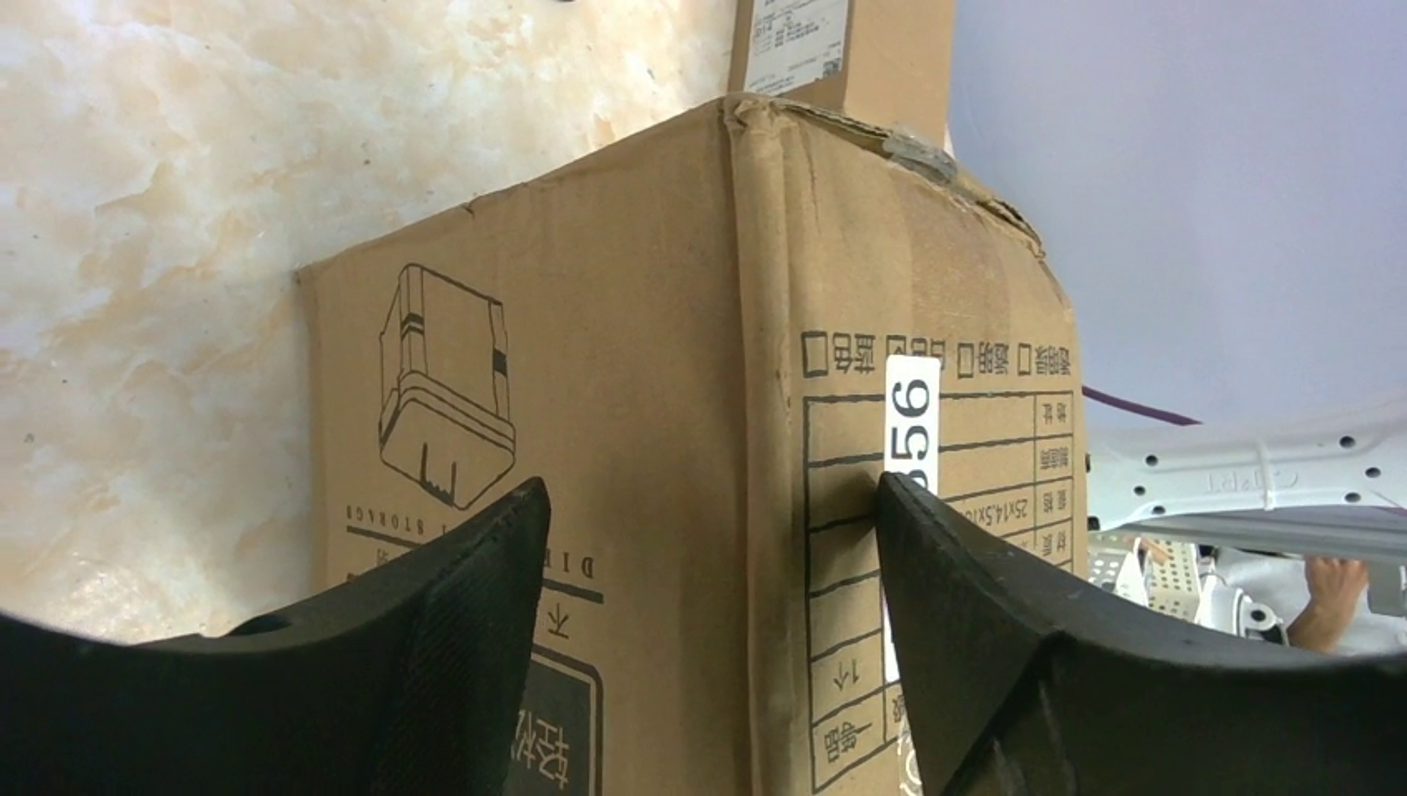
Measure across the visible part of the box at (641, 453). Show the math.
True size: about 26.7 cm
Endpoints: (316, 472), (1082, 429)
Apparent size = sqrt((1082 - 316)^2 + (472 - 429)^2) = 767 px
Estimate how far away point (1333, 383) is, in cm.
65.0
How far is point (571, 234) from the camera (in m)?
0.156
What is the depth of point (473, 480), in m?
0.187
